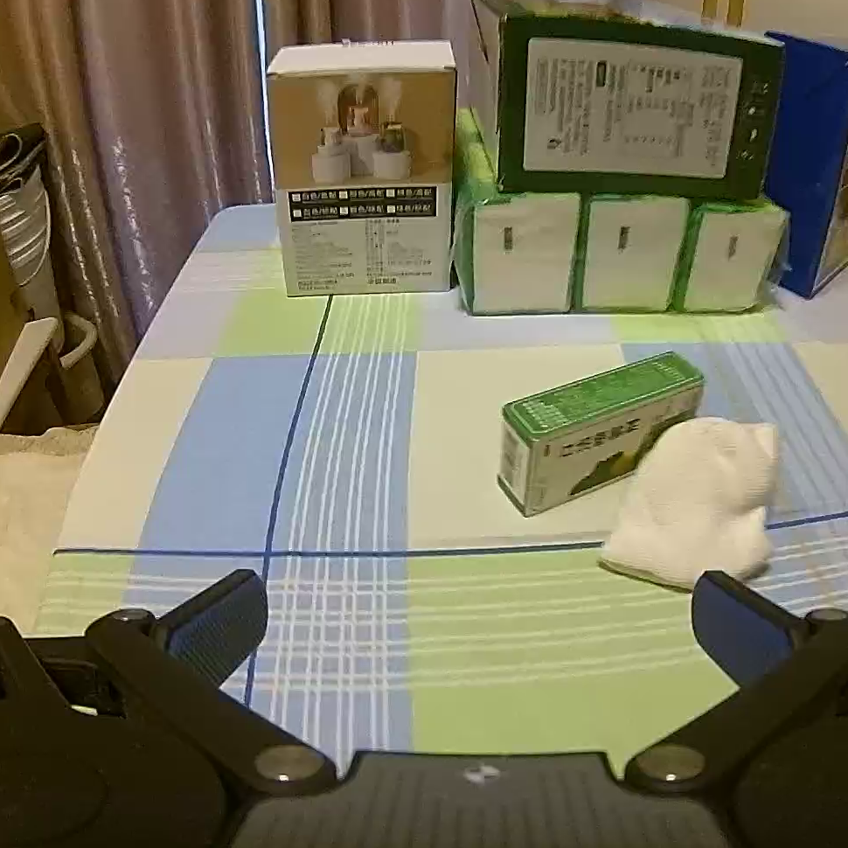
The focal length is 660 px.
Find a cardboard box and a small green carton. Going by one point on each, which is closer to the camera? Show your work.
Cardboard box: pixel (359, 117), depth ≈ 41.1 cm
Small green carton: pixel (578, 436), depth ≈ 32.0 cm
Comparison: 32.0 < 41.1
Answer: small green carton
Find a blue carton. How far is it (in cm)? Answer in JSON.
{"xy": [845, 101], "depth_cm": 41.7}
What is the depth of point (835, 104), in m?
0.425
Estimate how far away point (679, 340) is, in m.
0.472
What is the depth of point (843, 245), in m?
0.542
